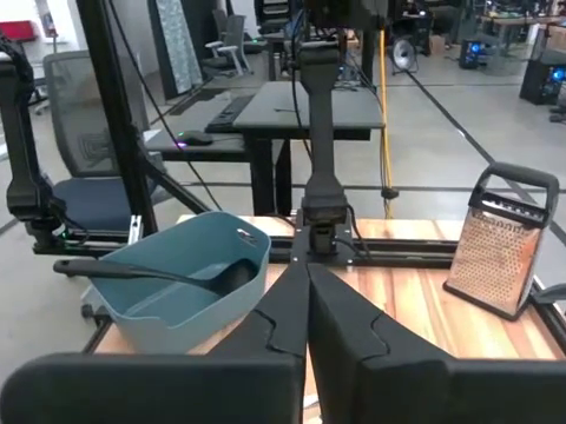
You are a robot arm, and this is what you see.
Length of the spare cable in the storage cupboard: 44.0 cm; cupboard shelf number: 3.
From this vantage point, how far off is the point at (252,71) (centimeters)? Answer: 528 centimeters
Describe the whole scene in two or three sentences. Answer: A robot gripper reaches over a light work surface that holds a blue-grey bin with a black utensil in it and a box grater with a black handle. Black robot arms and a dark frame stand around the surface. Behind them is a workspace with a grey floor, desks, office chairs and a computer mouse.
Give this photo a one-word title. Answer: Robotics
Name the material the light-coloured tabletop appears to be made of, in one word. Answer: Wood
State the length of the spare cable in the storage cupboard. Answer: 44.0 cm
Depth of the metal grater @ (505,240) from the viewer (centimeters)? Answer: 60 centimeters
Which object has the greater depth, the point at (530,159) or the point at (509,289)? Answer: the point at (530,159)
